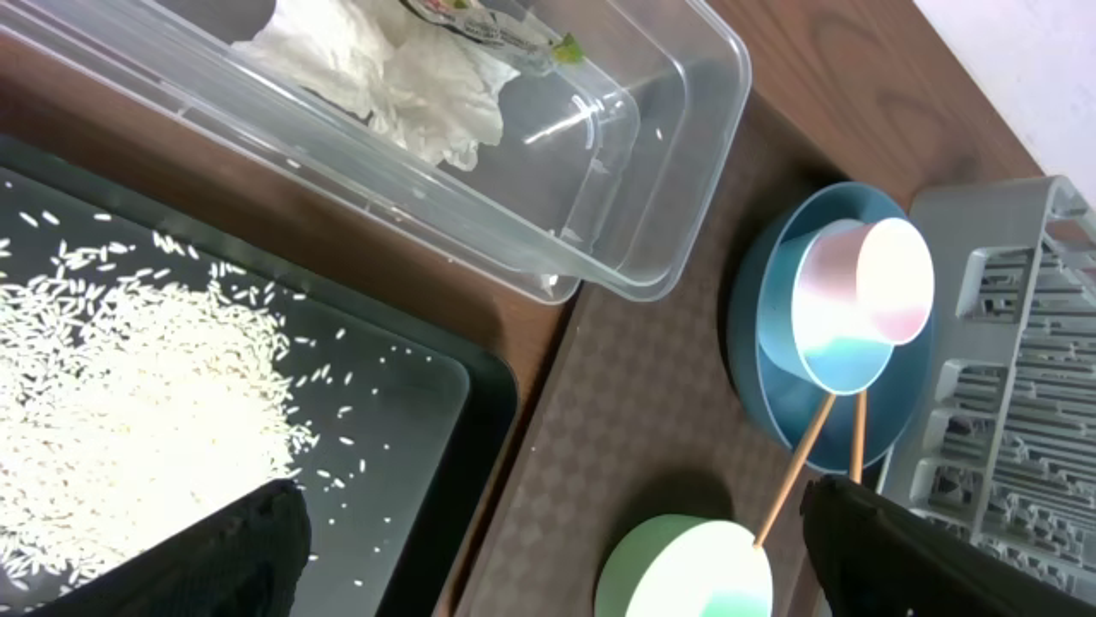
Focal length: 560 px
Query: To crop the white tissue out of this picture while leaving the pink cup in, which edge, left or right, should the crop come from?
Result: left
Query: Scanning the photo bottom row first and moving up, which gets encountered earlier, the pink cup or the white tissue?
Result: the pink cup
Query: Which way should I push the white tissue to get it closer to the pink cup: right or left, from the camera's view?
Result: right
